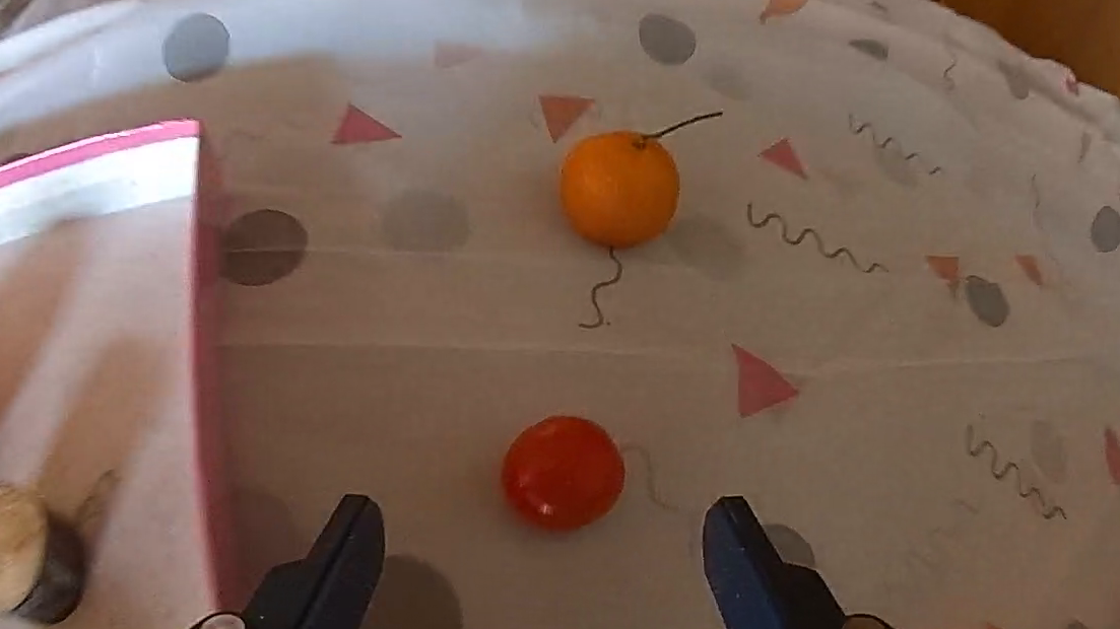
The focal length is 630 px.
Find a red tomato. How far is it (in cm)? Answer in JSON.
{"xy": [562, 465], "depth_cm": 14.8}
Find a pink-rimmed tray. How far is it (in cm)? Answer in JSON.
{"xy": [60, 277], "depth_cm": 16.3}
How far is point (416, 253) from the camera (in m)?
0.198
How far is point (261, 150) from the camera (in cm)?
20.9
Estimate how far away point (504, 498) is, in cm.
16.2
